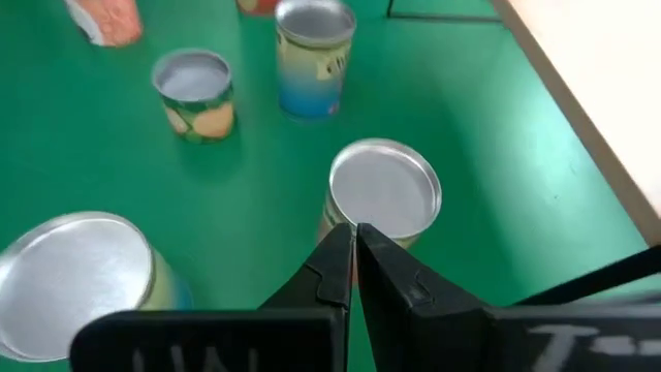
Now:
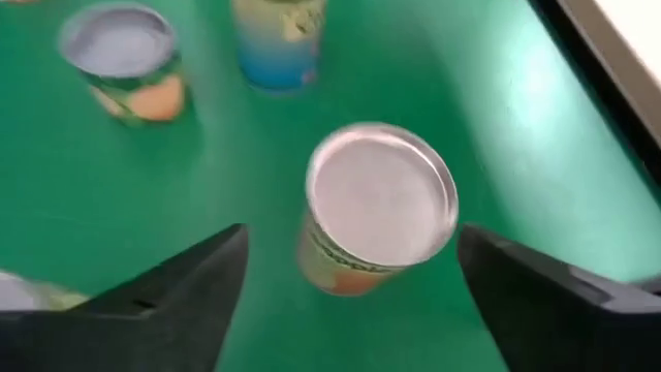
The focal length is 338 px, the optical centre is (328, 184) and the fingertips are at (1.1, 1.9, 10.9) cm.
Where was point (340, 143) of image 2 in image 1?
[354, 152]
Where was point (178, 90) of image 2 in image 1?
[231, 114]
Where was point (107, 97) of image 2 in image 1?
[179, 117]
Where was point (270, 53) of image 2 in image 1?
[304, 88]
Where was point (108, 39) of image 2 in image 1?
[184, 74]
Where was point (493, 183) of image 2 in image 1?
[487, 202]
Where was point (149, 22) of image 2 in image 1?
[214, 63]
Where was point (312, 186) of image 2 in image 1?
[333, 179]
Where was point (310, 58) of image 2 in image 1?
[335, 93]
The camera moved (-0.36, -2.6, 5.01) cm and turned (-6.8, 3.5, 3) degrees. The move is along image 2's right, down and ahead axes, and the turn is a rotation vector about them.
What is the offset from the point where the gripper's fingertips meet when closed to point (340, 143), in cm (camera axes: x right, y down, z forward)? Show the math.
Same point in image 1: (354, 152)
Lens distortion: small
Without the rotation = (354, 152) rotated by (6.8, -3.5, -3) degrees = (331, 110)
Shift in y = 110 - 143 = -33 px
Pixels from centre = 110 - 184 = -74 px
Depth = (focal length · move down - pixels from centre · move ahead) / shift = (338 · (-2.6) - (-74) · 5.01) / (-33) = (-878.8 - (-370.74)) / (-33) = -508.06 / (-33) = 15.4 cm
Right of the camera = (x - centre x) · depth / focal length = (340 - 328) · 15.4 / 338 = 0.5 cm
Down from the camera = (y - centre y) · depth / focal length = (143 - 184) · 15.4 / 338 = -1.9 cm
Offset = (right, down, depth) - fingertips = (0.5, -1.9, 15.4) - (1.1, 1.9, 10.9) = (-0.6, -3.8, 4.5) cm
Would the fingertips close on that exact spot? no
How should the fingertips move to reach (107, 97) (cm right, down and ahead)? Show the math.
Same point in image 1: (179, 117)
Lens distortion: small
Without the rotation = (179, 117) rotated by (6.8, -3.5, -3) degrees = (144, 80)
Shift in x = 144 - 107 = 37 px
Pixels from centre = 144 - 328 = -184 px
Depth = (focal length · move right - pixels from centre · move ahead) / shift = (338 · (-0.36) - (-184) · 5.01) / 37 = (-121.68 - (-921.84)) / 37 = 800.16 / 37 = 21.6 cm
Right of the camera ≈ -14.3 cm
Down from the camera ≈ -5.6 cm
Offset = (right, down, depth) - fingertips = (-14.3, -5.6, 21.6) - (1.1, 1.9, 10.9) = (-15.4, -7.5, 10.7) cm
Would the fingertips close on that exact spot? no
